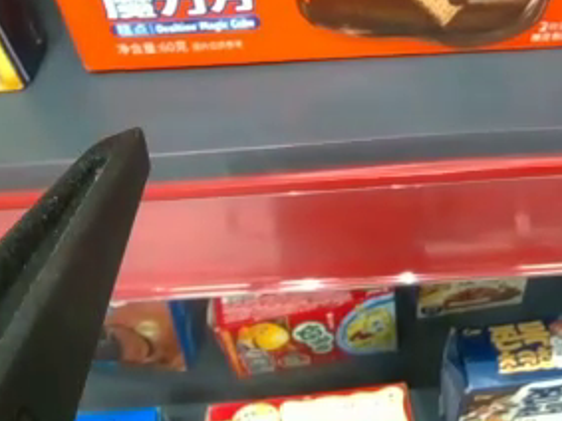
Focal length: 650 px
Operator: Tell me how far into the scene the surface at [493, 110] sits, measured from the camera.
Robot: 21.0 cm
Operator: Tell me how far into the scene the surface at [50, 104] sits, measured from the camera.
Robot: 23.3 cm
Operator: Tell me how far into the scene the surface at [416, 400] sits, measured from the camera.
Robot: 54.4 cm
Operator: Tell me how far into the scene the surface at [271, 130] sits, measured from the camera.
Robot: 21.4 cm
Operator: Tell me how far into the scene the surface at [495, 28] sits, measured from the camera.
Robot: 21.8 cm
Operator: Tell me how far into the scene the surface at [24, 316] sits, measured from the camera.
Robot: 8.6 cm
